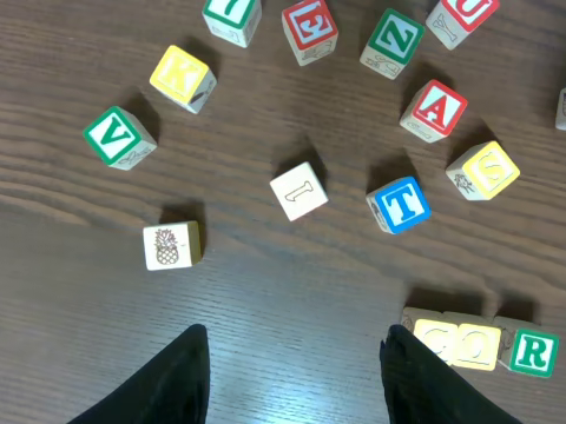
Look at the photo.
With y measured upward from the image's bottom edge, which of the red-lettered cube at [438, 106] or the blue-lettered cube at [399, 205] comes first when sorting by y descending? The red-lettered cube
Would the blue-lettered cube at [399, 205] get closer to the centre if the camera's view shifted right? Yes
